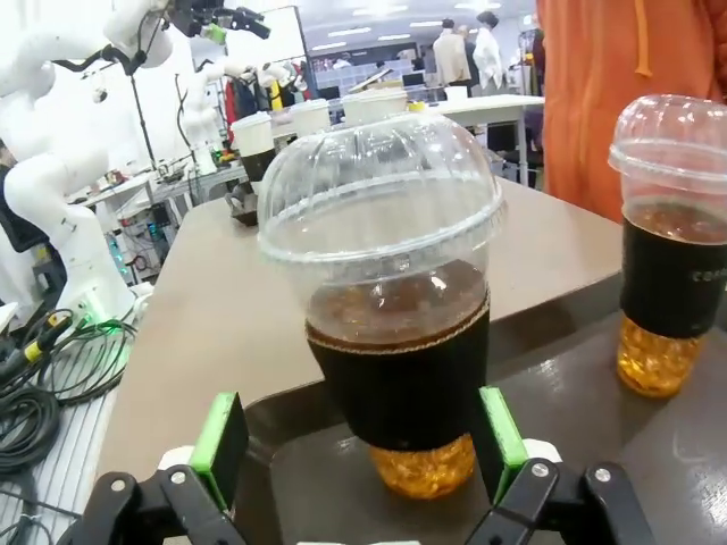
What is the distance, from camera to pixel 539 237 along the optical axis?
0.459 metres

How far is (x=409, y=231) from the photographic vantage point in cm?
12.1

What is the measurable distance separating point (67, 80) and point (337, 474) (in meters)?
2.985

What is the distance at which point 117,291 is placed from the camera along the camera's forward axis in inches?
30.15

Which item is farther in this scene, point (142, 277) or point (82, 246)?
point (142, 277)

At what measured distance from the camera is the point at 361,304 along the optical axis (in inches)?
5.14

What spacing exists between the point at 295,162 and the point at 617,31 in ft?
1.897

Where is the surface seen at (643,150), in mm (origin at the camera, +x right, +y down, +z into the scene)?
(136, -65, 163)

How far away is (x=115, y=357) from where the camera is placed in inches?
25.84

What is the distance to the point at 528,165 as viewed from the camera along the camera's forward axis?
2709 mm

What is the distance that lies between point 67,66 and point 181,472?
101.3cm

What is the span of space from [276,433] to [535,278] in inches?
10.91

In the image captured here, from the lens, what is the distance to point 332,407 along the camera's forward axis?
259 millimetres

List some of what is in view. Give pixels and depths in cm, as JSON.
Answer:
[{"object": "dark tray", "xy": [636, 444], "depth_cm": 19.1}]

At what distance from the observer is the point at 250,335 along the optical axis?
1.255 ft

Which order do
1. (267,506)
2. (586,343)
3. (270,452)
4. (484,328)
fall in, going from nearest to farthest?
(484,328) → (267,506) → (270,452) → (586,343)

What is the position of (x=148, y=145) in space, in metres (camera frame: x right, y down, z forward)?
(-1.393, -0.879, 2.306)

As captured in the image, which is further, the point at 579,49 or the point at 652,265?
the point at 579,49
